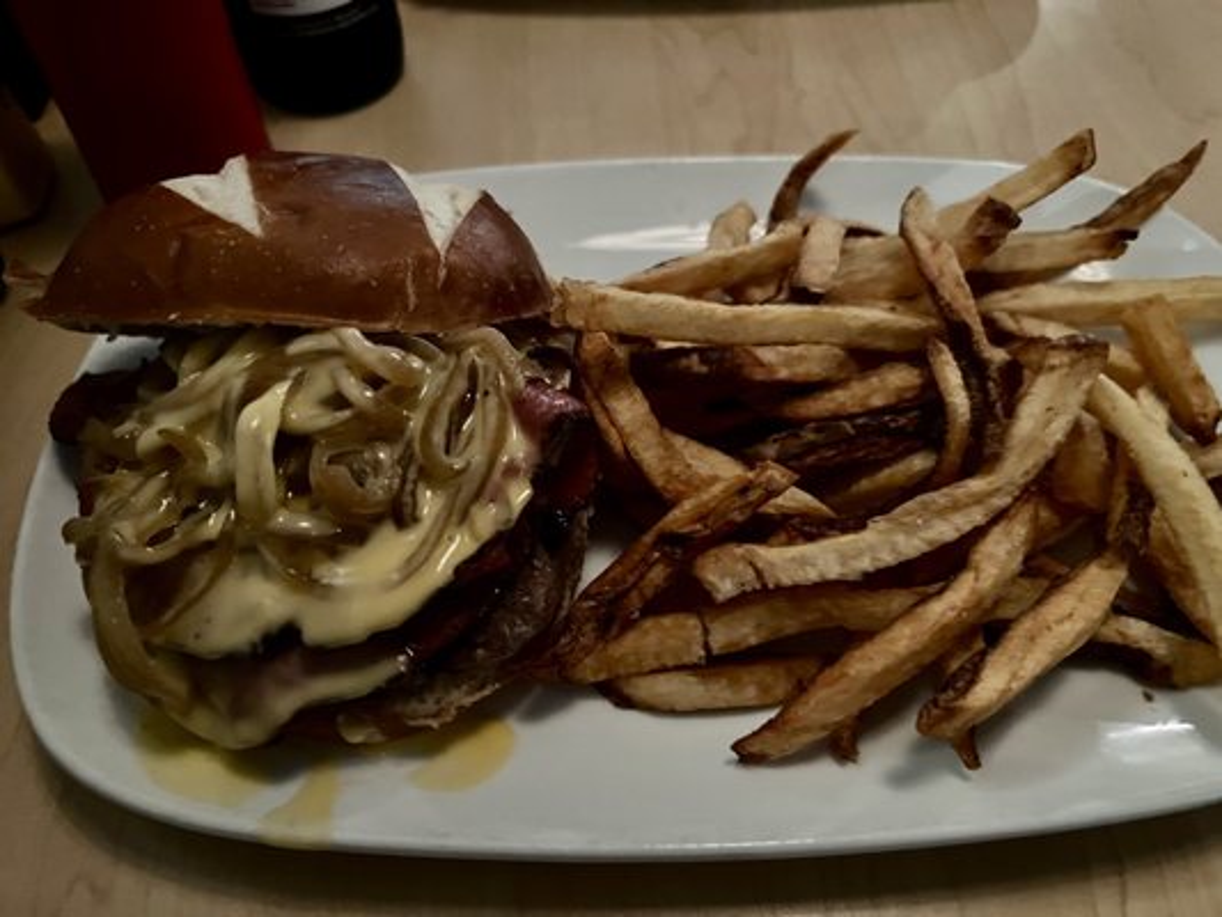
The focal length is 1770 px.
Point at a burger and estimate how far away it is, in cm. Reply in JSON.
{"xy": [319, 448], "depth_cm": 36.4}
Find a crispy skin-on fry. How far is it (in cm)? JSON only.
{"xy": [927, 507], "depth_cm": 36.5}
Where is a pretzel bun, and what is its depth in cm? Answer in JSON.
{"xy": [296, 253], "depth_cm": 37.4}
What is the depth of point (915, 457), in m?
0.389
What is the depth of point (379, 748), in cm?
37.6
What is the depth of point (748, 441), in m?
0.406
